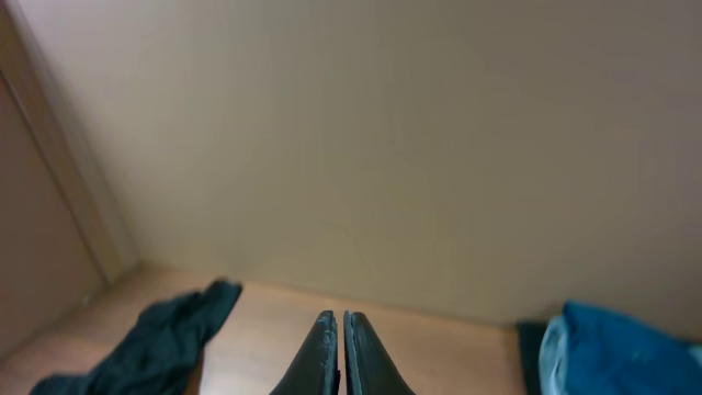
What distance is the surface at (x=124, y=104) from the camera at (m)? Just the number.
0.753
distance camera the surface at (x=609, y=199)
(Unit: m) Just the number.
0.493
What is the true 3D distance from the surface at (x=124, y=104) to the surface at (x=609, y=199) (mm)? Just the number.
904
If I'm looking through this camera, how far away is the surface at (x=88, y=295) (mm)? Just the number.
949
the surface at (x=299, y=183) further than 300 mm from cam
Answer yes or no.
Yes.
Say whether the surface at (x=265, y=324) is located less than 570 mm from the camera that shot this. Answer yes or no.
No.
